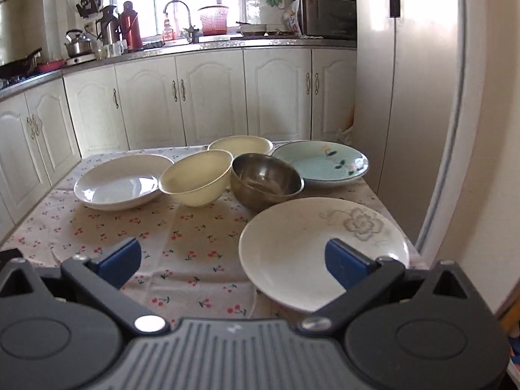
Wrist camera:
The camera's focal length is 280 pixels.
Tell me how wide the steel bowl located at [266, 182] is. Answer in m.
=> 0.086 m
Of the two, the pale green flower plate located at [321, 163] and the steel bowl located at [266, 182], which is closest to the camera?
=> the steel bowl
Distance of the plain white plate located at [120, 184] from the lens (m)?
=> 0.436 m
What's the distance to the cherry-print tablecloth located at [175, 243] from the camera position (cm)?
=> 30.2 cm
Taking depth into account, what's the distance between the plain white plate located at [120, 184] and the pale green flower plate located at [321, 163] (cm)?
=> 33.4 cm
